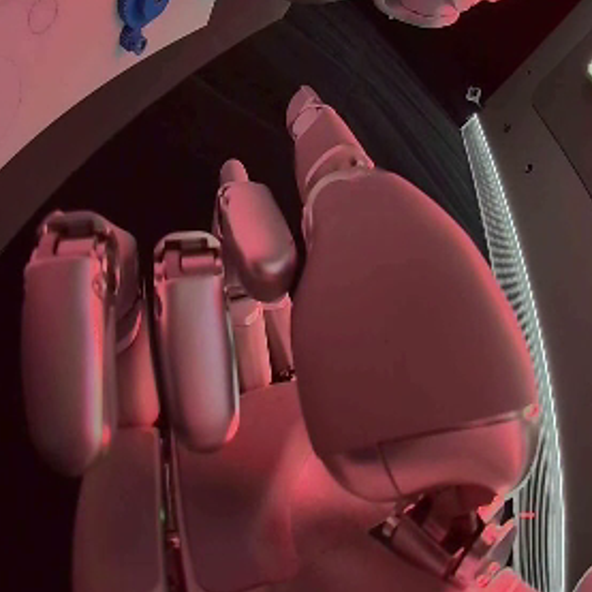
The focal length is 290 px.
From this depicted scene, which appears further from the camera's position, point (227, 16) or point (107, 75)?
point (227, 16)

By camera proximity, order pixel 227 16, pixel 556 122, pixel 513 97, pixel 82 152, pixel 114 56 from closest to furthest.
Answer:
pixel 114 56, pixel 82 152, pixel 227 16, pixel 556 122, pixel 513 97

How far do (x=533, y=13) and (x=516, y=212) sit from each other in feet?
6.155

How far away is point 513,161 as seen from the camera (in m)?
1.662

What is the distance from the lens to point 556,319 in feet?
3.487

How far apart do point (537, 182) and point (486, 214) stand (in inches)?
16.64

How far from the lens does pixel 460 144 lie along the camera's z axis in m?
2.251

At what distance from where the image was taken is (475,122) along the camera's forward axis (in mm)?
2252

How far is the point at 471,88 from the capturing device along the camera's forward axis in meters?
2.176

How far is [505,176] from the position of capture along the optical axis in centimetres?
169.8

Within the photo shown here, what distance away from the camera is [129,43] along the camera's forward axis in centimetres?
18.9

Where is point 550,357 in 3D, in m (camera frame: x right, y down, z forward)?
(1.158, 0.304, 1.034)

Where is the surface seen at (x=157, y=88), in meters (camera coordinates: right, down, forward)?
(-0.196, -0.215, 0.323)

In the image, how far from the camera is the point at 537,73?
5.424 ft

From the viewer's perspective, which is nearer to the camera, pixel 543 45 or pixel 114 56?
pixel 114 56

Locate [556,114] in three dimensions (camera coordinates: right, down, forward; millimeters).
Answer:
(1929, -951, 1378)

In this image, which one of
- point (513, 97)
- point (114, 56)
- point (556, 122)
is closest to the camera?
point (114, 56)

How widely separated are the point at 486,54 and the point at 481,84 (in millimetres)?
251

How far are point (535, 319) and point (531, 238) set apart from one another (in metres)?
0.448

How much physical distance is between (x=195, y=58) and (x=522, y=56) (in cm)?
320.2

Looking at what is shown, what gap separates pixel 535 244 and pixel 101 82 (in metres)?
1.921

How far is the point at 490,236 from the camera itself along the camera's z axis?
1.659m
